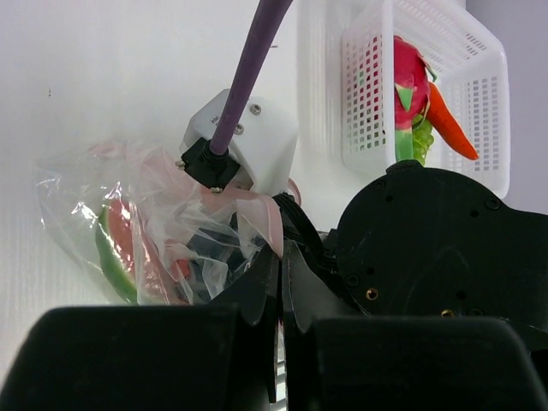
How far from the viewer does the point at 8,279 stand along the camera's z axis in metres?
0.244

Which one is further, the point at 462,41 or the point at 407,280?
the point at 462,41

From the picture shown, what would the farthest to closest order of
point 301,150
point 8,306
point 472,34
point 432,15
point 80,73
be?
point 472,34, point 432,15, point 301,150, point 80,73, point 8,306

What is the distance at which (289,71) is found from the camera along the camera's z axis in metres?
0.412

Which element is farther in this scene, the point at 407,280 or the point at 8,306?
the point at 8,306

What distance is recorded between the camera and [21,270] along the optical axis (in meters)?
0.249

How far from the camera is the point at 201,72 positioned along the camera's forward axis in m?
0.341

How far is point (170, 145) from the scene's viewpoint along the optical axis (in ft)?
1.046

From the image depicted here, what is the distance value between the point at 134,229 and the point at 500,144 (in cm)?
59.5

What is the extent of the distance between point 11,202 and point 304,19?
381mm

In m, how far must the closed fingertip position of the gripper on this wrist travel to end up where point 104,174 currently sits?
0.202

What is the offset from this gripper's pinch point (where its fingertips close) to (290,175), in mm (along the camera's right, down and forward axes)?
(14, -56, 260)

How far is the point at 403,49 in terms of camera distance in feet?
1.341

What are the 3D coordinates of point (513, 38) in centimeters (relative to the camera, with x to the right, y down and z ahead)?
(48.4, -34.4, 68.1)

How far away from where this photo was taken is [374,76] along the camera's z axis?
15.23 inches

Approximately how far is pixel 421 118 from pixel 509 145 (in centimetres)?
24.1

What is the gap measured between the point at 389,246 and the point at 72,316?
0.099 m

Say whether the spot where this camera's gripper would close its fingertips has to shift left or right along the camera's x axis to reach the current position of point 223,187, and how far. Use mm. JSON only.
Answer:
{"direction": "left", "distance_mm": 26}

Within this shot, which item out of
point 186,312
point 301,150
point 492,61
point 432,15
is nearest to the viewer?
point 186,312

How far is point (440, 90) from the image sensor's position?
0.633 metres

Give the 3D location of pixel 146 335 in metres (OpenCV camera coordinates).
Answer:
(-0.013, 0.013, 0.033)

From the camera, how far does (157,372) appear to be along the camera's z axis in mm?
30

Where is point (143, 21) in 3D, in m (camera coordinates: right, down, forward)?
(-0.125, -0.171, 0.307)

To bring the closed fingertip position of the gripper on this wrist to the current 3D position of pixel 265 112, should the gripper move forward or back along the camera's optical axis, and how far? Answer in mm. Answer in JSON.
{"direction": "forward", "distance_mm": 21}

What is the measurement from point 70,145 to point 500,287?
300 millimetres

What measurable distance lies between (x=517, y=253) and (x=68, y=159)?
11.76 inches
